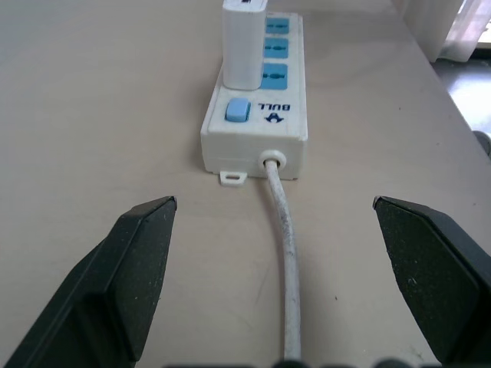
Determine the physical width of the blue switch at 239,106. 1.2 cm
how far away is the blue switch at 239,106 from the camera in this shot 16.3 cm
